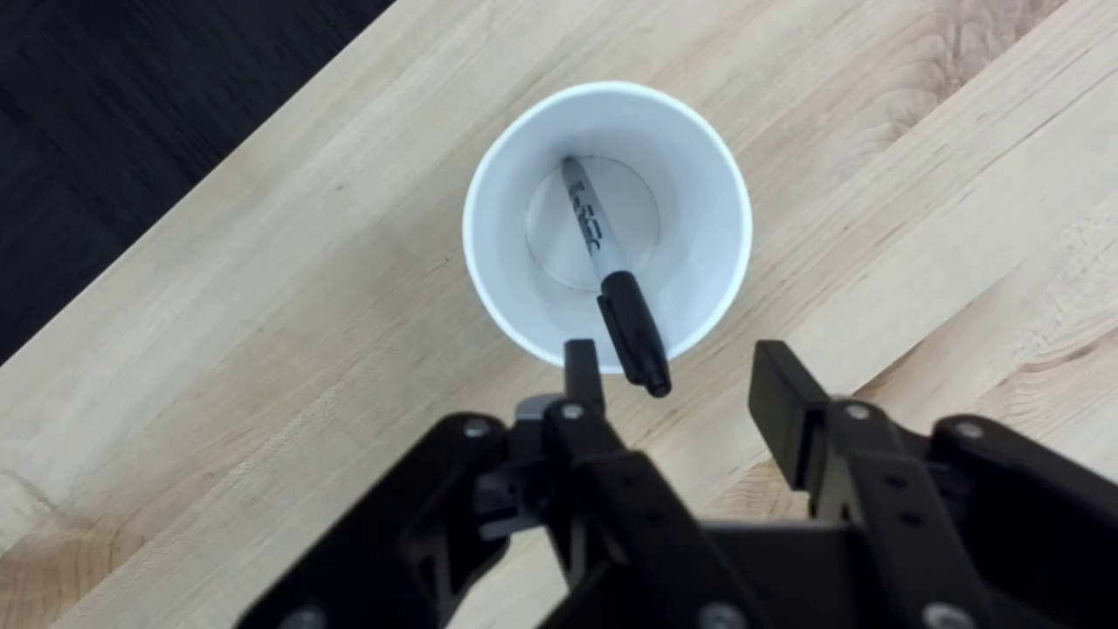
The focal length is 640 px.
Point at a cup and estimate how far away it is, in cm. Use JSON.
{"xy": [653, 155], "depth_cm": 25.2}
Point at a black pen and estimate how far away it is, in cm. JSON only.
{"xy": [631, 324], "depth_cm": 19.7}
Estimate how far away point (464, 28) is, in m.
0.289
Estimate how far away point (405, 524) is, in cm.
9.2
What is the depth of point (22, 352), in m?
0.310
